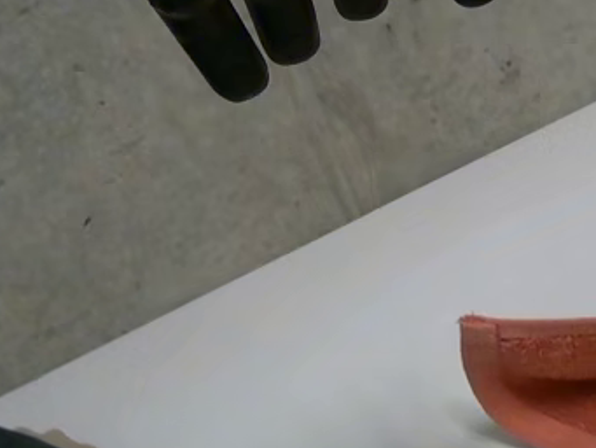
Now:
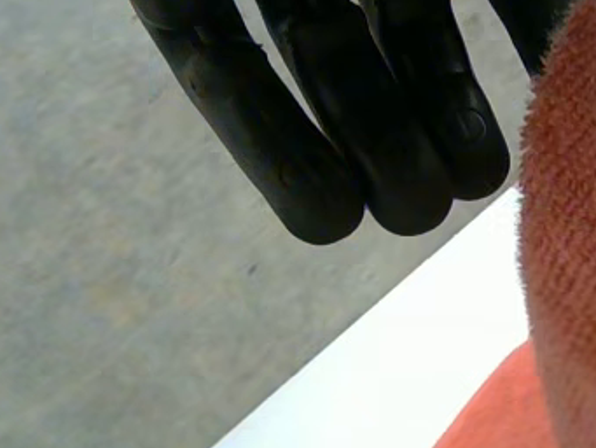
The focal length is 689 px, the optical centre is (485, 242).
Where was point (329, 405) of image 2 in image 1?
[132, 382]
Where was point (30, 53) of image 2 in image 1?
out of view
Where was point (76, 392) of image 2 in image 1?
out of view
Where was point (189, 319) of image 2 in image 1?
out of view
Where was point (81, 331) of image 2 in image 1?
out of view
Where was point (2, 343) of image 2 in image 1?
out of view
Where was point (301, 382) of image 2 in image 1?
[111, 352]
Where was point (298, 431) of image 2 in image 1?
[88, 403]
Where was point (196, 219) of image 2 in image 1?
[36, 151]
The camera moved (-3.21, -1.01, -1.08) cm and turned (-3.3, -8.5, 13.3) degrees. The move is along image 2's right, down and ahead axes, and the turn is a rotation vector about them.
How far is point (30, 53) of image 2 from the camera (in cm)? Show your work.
In image 1: out of view, so can't triangulate
Estimated depth ≈ 52.1 cm
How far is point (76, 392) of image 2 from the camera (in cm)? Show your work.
In image 1: out of view, so can't triangulate
Estimated depth ≈ 57.4 cm
